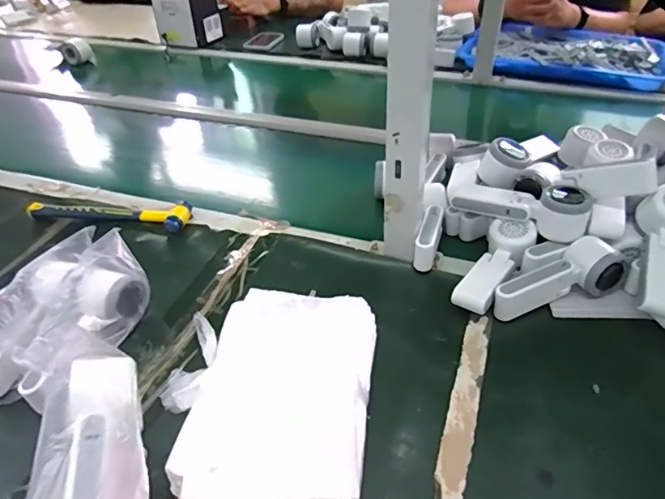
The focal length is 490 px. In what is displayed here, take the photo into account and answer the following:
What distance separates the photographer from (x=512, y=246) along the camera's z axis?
602 mm

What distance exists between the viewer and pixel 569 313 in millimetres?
555

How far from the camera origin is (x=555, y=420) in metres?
0.460

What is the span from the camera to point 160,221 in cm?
72.4

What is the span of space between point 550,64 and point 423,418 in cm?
93.0

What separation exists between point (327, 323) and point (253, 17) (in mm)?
1285

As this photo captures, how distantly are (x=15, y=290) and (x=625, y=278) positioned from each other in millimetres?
677

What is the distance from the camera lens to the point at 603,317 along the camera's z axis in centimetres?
54.9

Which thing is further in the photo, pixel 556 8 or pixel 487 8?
pixel 556 8

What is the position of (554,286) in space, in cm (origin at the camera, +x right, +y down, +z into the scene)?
(25.6, 4.3, 55.7)

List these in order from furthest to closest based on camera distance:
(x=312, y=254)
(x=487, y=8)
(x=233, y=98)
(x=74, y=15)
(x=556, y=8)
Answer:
(x=74, y=15) → (x=233, y=98) → (x=556, y=8) → (x=487, y=8) → (x=312, y=254)

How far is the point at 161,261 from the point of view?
0.676m

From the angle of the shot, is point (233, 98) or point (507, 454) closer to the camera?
point (507, 454)

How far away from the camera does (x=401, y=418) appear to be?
1.530 ft

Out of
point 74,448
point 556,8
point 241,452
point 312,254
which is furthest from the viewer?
point 556,8

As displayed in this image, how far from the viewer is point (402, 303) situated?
1.880 feet

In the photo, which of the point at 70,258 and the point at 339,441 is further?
the point at 70,258

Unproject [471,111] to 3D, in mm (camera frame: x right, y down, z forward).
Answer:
(338, -334, 1179)

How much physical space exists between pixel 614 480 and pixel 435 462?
15.2 cm

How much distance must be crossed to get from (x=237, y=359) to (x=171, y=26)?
1.193 metres

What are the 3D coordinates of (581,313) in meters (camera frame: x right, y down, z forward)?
(0.287, 0.073, 0.555)

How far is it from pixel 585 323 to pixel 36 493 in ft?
1.725

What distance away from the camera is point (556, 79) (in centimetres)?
108.4
